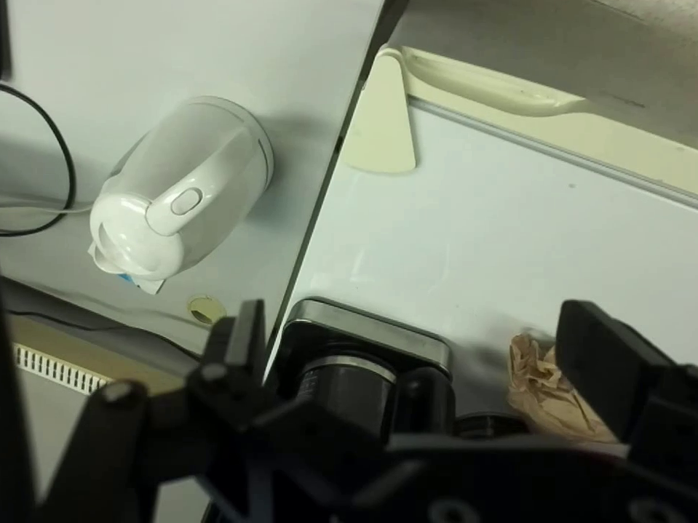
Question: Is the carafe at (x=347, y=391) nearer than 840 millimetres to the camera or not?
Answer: yep

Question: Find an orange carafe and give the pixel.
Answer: I can't see the orange carafe here.

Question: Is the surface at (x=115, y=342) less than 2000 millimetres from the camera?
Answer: yep

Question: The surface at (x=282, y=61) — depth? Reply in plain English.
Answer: That's 688 millimetres.

